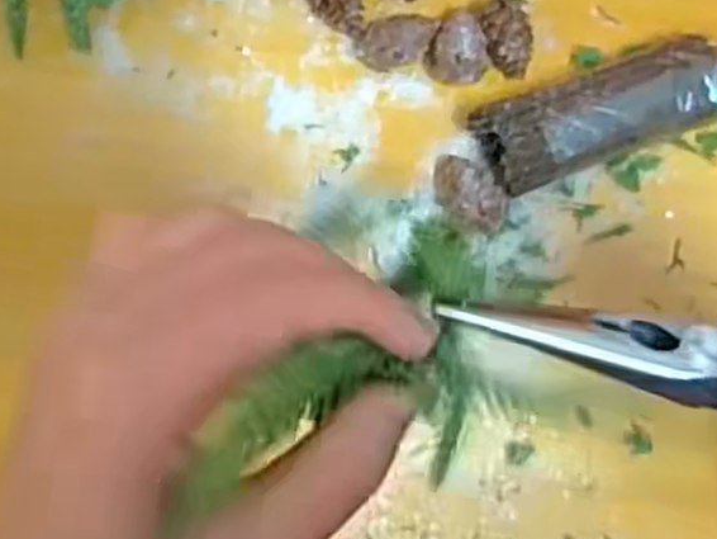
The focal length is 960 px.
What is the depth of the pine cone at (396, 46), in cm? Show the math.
Endpoints: (354, 46), (439, 23)
Physical size ≈ 3.8 cm
Size in pixels = √((439 - 354)² + (46 - 23)²) = 88 px
Distance from the camera = focal length × physical size / size in pixels = 960 × 3.8 / 88 = 41.5 cm
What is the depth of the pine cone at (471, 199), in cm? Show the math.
Endpoints: (471, 159), (471, 230)
Physical size ≈ 2.9 cm
Size in pixels = 230 - 159 = 71 px
Distance from the camera = focal length × physical size / size in pixels = 960 × 2.9 / 71 = 39.2 cm
